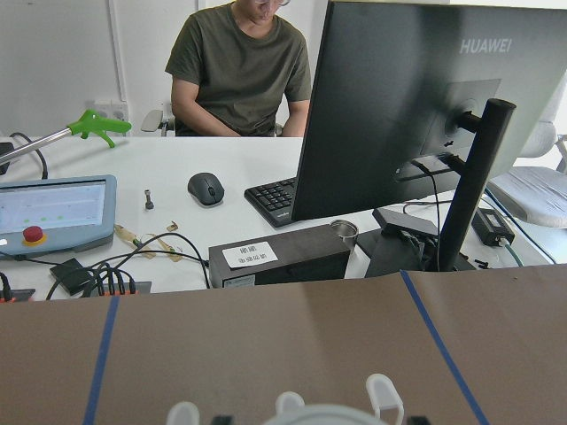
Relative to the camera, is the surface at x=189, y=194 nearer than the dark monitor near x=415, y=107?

No.

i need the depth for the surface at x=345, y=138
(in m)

In this image, the depth of the surface at x=345, y=138 is roughly 0.571 metres.

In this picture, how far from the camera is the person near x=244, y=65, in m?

Looking through the camera, the person near x=244, y=65 is about 1.413 metres away.

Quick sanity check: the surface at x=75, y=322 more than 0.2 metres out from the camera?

Yes.

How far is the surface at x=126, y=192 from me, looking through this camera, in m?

Measured from the camera, the surface at x=126, y=192 is 0.897 metres away.

